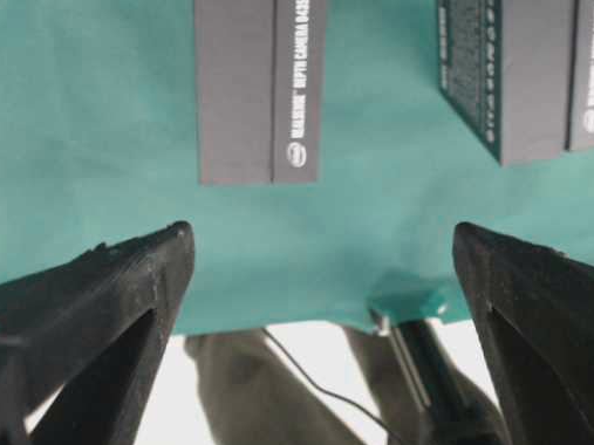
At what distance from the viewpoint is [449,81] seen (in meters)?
0.403

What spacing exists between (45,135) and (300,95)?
0.161 metres

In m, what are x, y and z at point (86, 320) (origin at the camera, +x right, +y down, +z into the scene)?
(-0.032, 0.015, 0.114)

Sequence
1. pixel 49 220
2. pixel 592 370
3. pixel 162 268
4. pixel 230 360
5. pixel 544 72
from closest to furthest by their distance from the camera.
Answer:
pixel 592 370
pixel 162 268
pixel 544 72
pixel 49 220
pixel 230 360

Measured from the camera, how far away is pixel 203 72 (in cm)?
29.4

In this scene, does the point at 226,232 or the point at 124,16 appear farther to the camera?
the point at 226,232

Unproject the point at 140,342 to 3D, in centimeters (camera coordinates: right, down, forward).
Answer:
(-3.0, 2.3, 14.2)

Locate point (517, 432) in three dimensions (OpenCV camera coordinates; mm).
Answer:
(38, 36, 128)

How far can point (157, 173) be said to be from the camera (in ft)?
1.370

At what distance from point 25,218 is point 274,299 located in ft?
0.513

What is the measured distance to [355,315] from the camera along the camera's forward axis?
1.580 feet

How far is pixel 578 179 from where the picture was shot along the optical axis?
47.7 cm

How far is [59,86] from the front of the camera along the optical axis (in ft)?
1.253

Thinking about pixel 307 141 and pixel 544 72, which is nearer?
pixel 307 141

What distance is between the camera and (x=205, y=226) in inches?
17.34

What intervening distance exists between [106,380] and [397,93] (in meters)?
0.314

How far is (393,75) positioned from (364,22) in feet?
0.116

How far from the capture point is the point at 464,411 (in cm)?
39.7

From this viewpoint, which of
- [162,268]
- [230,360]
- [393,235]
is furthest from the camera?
[230,360]

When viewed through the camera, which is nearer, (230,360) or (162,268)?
(162,268)

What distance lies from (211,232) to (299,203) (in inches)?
2.15

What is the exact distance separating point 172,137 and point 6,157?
87 mm

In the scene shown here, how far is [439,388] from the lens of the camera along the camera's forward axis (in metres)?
0.414
